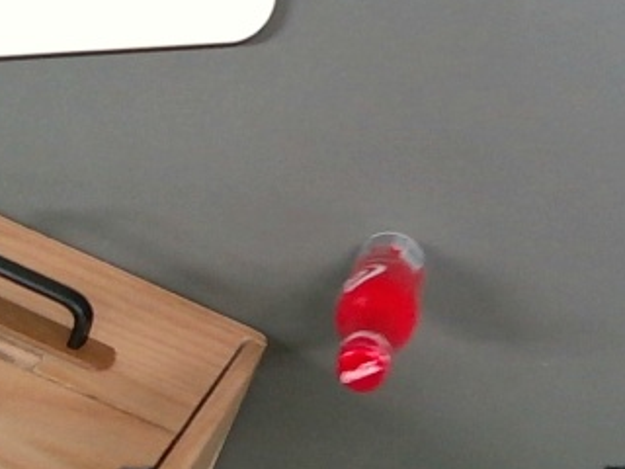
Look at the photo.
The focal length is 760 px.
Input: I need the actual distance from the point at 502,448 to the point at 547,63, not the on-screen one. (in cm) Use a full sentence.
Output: Between the point at 502,448 and the point at 547,63, the distance is 31 cm.
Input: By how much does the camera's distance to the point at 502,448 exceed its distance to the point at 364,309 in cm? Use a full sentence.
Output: With the point at 364,309 set to zero depth, the point at 502,448 sits at 16 cm.
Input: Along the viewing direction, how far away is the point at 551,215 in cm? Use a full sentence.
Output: The distance between the camera and the point at 551,215 comes out to 55 cm.
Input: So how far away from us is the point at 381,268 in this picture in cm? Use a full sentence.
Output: Along the camera's viewing axis, the point at 381,268 is 50 cm out.
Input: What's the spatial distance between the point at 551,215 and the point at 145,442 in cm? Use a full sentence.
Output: The distance from the point at 551,215 to the point at 145,442 is 32 cm.
